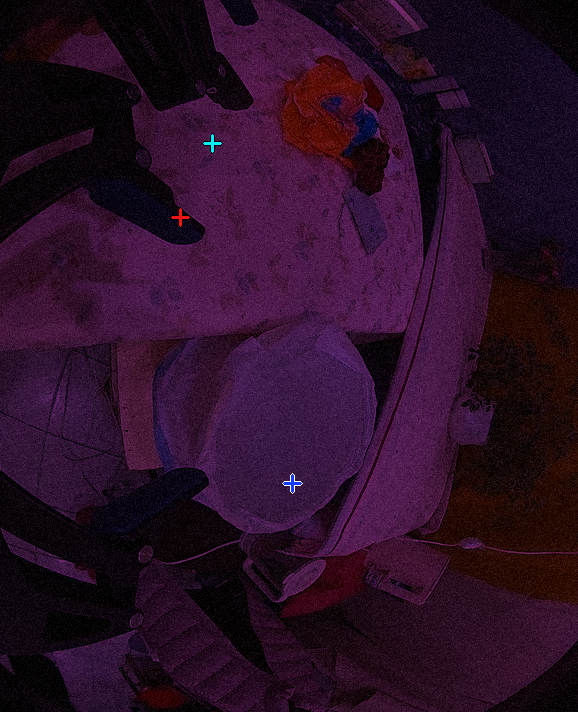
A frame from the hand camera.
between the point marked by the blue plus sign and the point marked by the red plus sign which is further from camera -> The point marked by the blue plus sign is further.
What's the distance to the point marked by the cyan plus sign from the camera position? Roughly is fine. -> Looks like 7 inches.
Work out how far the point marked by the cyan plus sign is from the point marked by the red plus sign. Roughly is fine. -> Around 7 inches, point to point.
